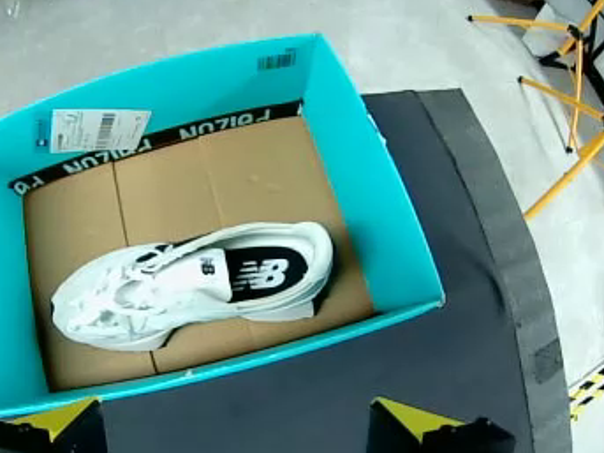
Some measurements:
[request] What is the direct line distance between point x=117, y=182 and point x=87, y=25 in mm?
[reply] 1726 millimetres
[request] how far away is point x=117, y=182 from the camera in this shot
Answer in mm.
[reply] 416 millimetres
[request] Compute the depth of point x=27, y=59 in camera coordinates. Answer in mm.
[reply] 1403 millimetres
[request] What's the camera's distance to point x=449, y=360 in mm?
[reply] 408 millimetres
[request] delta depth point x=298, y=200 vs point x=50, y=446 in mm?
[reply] 382 millimetres
